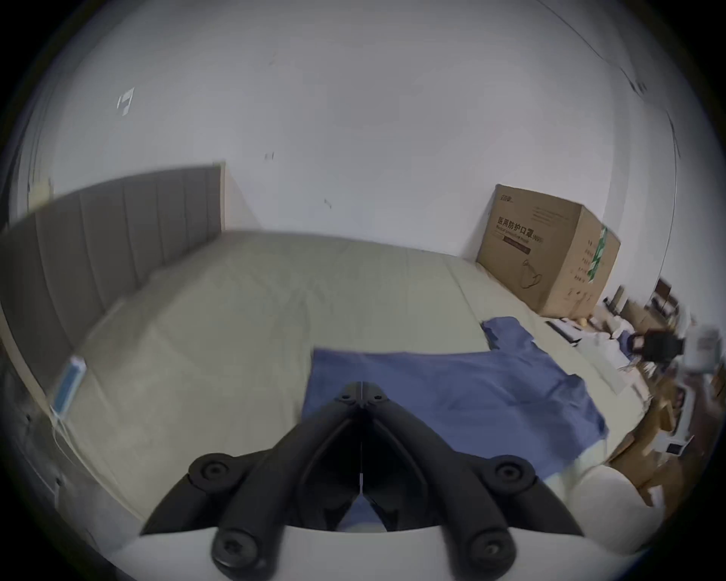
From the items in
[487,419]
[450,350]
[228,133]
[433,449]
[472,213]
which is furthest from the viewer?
[472,213]

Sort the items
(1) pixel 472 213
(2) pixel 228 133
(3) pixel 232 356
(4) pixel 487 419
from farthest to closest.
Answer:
(1) pixel 472 213 > (2) pixel 228 133 > (3) pixel 232 356 > (4) pixel 487 419

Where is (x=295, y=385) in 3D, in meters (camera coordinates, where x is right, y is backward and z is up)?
(-0.115, -0.332, -0.160)

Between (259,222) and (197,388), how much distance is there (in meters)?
0.979

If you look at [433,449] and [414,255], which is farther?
[414,255]

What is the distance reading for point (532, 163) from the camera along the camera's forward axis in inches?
36.25

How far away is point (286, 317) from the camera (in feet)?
1.600

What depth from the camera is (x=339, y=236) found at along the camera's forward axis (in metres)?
1.118

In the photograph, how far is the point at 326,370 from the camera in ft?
1.206

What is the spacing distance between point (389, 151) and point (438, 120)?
1.077 ft

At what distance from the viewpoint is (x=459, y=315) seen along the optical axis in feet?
1.980

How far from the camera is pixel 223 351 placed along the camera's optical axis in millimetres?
360

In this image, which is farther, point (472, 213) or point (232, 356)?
point (472, 213)

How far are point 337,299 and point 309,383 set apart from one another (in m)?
0.281

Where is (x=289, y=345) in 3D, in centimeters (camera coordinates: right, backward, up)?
(-14.9, -41.1, -11.0)

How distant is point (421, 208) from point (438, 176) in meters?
0.204

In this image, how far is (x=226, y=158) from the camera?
0.842m

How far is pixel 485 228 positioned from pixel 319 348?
1212 millimetres

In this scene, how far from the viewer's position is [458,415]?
295 millimetres

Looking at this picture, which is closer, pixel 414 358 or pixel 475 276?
pixel 414 358

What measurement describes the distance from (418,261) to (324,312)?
2.012 feet

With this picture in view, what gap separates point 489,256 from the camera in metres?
1.103

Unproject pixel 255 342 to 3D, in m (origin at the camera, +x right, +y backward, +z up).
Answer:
(-0.221, -0.398, -0.105)
